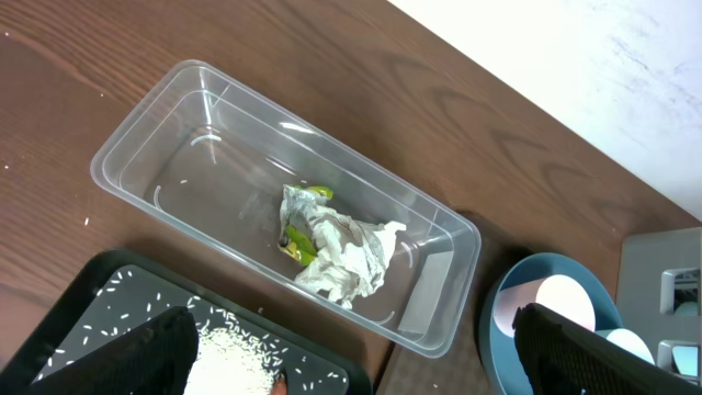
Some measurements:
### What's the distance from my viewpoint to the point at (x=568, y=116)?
57.0 cm

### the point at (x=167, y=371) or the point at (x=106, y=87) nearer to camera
the point at (x=167, y=371)

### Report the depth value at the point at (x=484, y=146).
51.5 cm

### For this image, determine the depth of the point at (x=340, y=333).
37.3 cm

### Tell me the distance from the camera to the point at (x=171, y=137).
35.3 cm

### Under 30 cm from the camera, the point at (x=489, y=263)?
no

